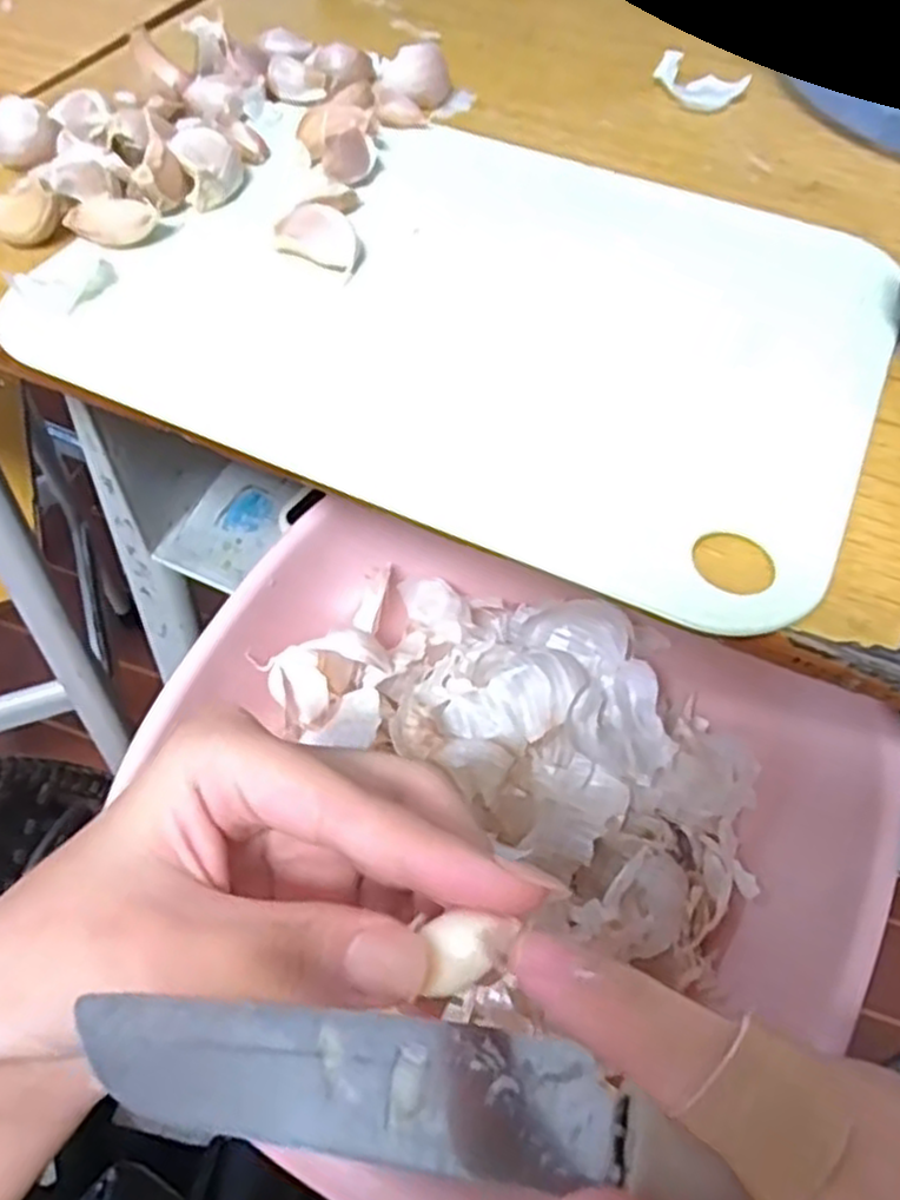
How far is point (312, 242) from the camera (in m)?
0.260
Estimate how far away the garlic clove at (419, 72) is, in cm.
33.5
